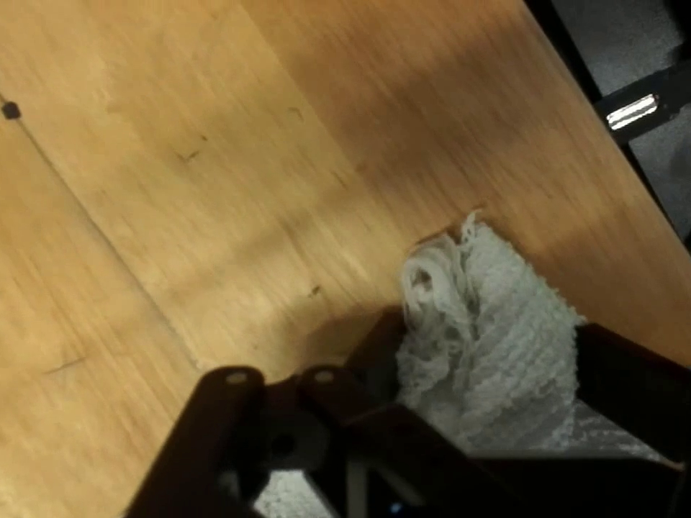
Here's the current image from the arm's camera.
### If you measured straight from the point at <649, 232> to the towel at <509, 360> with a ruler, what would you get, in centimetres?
5.4 centimetres

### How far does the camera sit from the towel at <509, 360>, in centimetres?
13.6 centimetres

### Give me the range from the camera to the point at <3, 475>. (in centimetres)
17.9 centimetres

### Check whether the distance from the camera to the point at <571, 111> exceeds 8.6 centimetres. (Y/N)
Y

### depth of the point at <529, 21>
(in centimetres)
14.1 centimetres

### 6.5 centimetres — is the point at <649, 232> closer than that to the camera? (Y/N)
N

